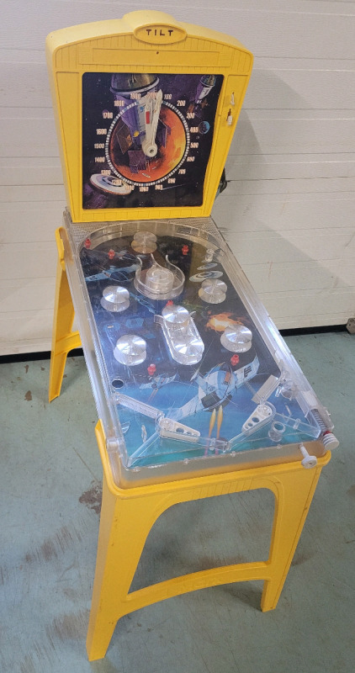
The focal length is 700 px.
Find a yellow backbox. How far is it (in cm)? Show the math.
Location: (105, 122)
Opposite edges: (127, 218), (161, 13)
Size in pixels = √((161 - 127)² + (218 - 13)²) = 208 px
Real size ≈ 43.4 cm
Distance from the camera = focal length · real size / size in pixels = 700 · 43.4 / 208 = 146.1 cm
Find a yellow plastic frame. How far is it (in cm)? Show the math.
Location: (139, 56)
Opposite edges: (58, 137), (235, 39)
Size in pixels = √((235 - 58)² + (137 - 39)²) = 202 px
Real size ≈ 39.7 cm
Distance from the camera = focal length · real size / size in pixels = 700 · 39.7 / 202 = 137.6 cm
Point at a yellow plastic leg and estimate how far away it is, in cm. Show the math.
Location: (145, 511)
Opposite edges: (95, 574), (329, 459)
Size in pixels = √((329 - 95)² + (574 - 459)²) = 261 px
Real size ≈ 50.2 cm
Distance from the camera = focal length · real size / size in pixels = 700 · 50.2 / 261 = 134.6 cm
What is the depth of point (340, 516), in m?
1.924
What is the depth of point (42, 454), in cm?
197.1
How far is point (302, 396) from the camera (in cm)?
130.7
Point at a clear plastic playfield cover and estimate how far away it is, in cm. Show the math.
Location: (183, 349)
Opposite edges: (67, 215), (272, 458)
Size in pixels = √((272 - 67)² + (458 - 215)²) = 318 px
Real size ≈ 63.0 cm
Distance from the camera = focal length · real size / size in pixels = 700 · 63.0 / 318 = 138.7 cm
